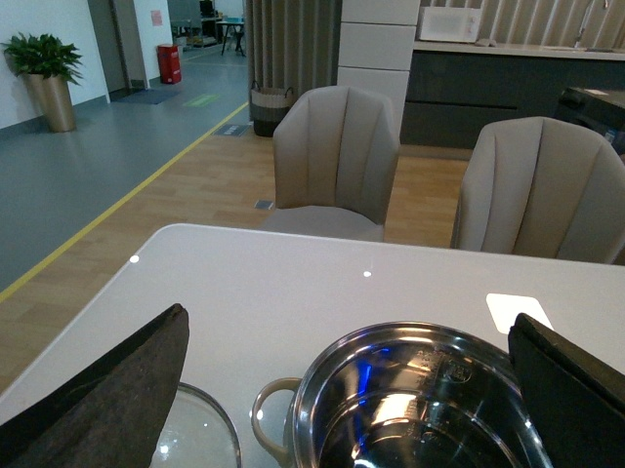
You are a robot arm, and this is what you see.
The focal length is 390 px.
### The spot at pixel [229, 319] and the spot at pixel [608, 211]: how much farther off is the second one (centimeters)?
approximately 43.7 centimeters

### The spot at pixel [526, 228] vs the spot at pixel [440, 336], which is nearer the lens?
the spot at pixel [440, 336]

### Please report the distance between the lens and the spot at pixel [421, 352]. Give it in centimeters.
approximately 38.3 centimeters

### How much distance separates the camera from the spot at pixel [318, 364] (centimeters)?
approximately 35.9 centimeters

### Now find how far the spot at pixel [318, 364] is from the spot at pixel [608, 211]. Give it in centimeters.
approximately 107.5 centimeters

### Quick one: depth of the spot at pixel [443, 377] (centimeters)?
approximately 38.7 centimeters

